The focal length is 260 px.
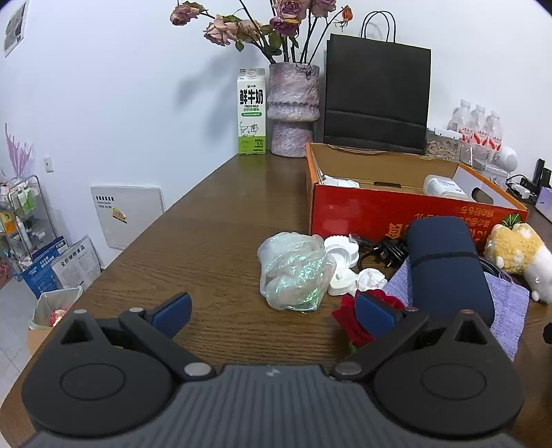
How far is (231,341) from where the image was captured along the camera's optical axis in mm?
177

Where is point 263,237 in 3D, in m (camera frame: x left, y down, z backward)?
(0.013, 0.008, -0.303)

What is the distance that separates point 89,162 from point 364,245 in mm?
1155

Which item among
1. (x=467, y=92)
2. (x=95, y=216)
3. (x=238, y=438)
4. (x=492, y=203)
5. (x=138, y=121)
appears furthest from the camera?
(x=95, y=216)

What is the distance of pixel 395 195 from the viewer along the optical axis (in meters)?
0.244

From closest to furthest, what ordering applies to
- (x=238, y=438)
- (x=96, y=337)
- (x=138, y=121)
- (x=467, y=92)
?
(x=238, y=438) → (x=96, y=337) → (x=467, y=92) → (x=138, y=121)

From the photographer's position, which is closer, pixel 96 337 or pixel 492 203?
pixel 96 337

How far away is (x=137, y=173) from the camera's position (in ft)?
2.887

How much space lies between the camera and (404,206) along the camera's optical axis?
0.249 metres

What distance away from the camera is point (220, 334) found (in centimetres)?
18.3

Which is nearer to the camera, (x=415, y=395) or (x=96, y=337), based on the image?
(x=415, y=395)

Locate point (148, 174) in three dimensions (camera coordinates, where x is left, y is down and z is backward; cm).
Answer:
(46.9, -21.1, -87.1)

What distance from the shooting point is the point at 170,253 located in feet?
0.894

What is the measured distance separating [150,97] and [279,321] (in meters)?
0.856

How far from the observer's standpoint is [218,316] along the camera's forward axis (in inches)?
7.82

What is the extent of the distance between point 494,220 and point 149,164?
3.229 ft

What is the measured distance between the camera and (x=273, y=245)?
199 mm

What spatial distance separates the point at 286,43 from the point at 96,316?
611mm

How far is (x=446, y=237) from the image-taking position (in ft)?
0.667

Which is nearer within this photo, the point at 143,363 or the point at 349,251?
the point at 143,363

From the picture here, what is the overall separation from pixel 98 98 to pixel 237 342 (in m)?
1.068

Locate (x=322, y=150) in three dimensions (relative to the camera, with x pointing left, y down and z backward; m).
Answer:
(-0.087, -0.146, -0.448)

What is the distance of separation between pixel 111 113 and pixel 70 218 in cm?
71.6
